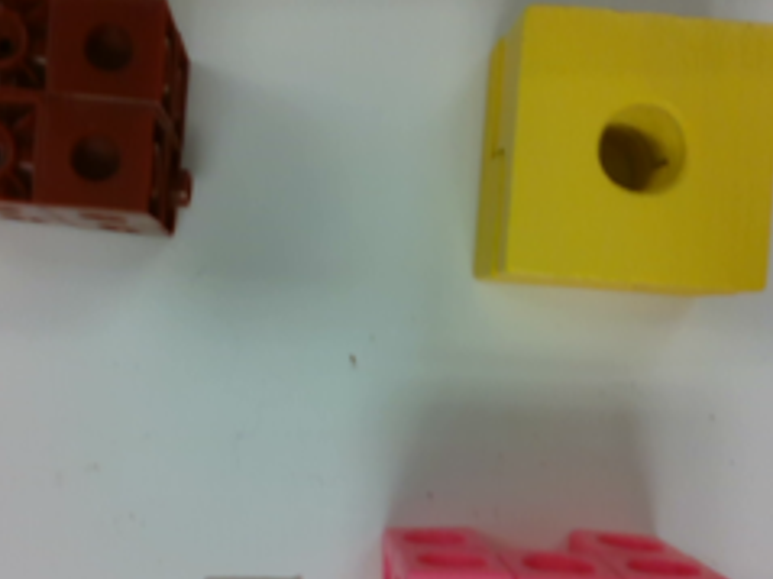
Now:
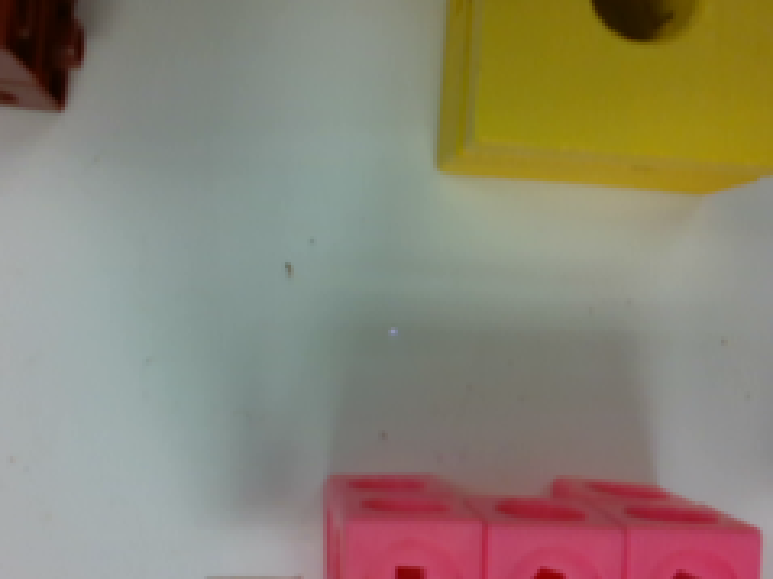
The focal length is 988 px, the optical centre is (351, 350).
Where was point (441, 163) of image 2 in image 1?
[478, 274]
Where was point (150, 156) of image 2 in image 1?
[241, 270]
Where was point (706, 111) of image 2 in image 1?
[690, 246]
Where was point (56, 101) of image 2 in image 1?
[168, 230]
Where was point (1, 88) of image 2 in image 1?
[131, 227]
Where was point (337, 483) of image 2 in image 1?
[394, 536]
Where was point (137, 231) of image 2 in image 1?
[231, 330]
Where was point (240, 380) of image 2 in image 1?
[314, 449]
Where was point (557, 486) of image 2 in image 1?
[573, 539]
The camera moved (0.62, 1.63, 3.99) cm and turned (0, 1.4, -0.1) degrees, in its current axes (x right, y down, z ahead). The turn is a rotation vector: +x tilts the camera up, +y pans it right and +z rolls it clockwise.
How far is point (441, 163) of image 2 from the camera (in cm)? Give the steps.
Same point in image 1: (478, 274)
Lens distortion: small
Without the rotation = (478, 274) rotated by (0, -1.4, 0.1) degrees = (454, 274)
Parallax in y = 274 - 163 = 111 px
Pixels from centre = 274 - 350 = -76 px
Depth = (focal length × move down - pixels from centre × move ahead) / parallax = (988 × 1.63 - (-76) × 3.99) / 111 = (1610.44 - (-303.24)) / 111 = 1913.68 / 111 = 17.2 cm
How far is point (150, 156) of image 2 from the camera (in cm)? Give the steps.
Same point in image 1: (241, 270)
Lens distortion: small
Without the rotation = (241, 270) rotated by (0, -1.4, 0.1) degrees = (217, 270)
Parallax in y = 270 - 156 = 114 px
Pixels from centre = 270 - 350 = -80 px
Depth = (focal length × move down - pixels from centre × move ahead) / parallax = (988 × 1.63 - (-80) × 3.99) / 114 = (1610.44 - (-319.2)) / 114 = 1929.64 / 114 = 16.9 cm
